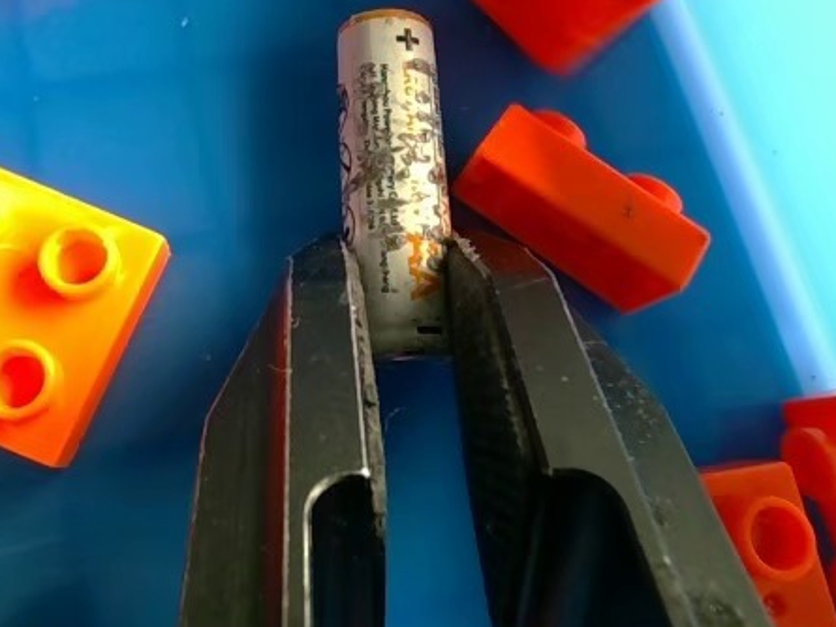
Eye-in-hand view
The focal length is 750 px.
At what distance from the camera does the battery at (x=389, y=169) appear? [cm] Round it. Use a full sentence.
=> Along the camera's viewing axis, the battery at (x=389, y=169) is 9 cm out.
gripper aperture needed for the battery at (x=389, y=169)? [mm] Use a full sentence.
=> The width of the battery at (x=389, y=169) is 13 mm.
